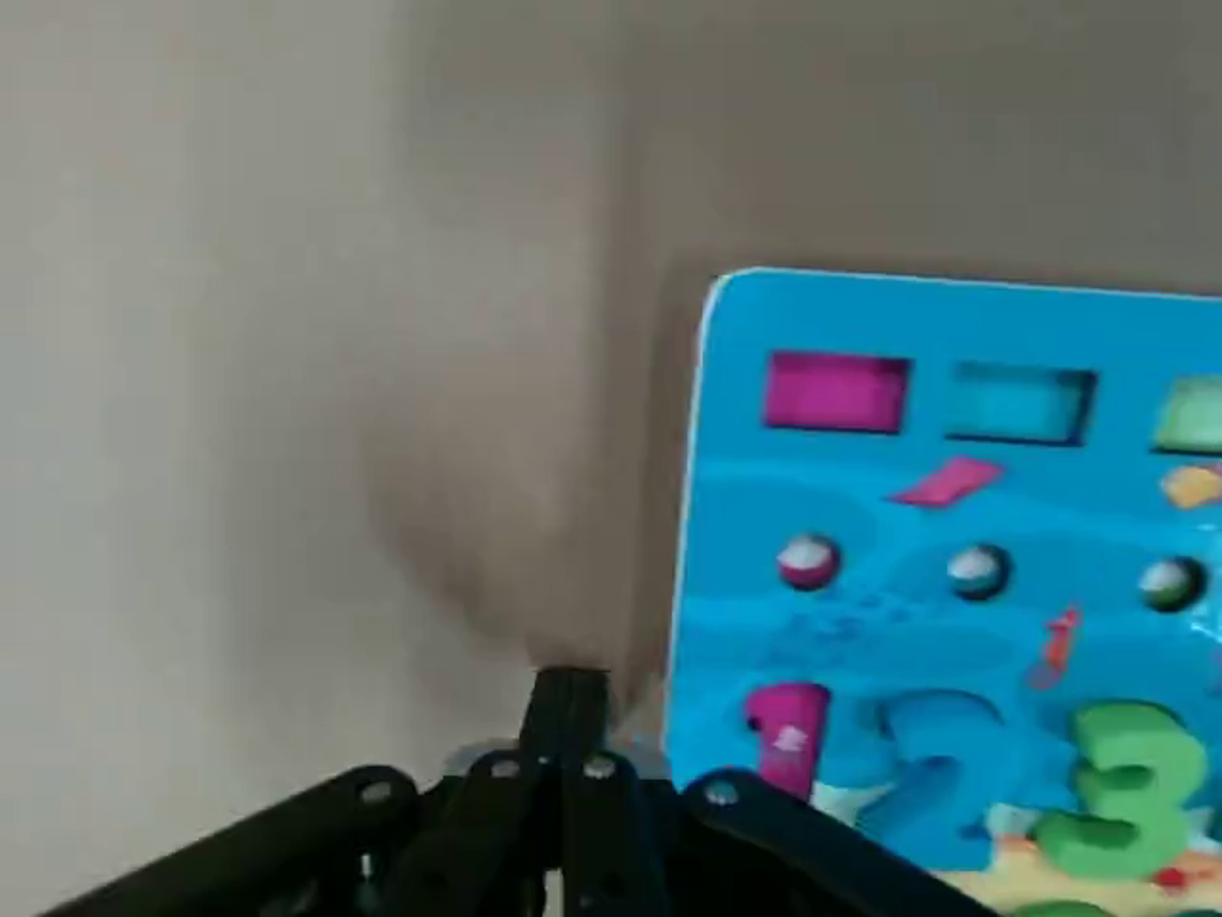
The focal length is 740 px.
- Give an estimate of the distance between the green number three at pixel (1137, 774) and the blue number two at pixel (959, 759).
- 1.5 inches
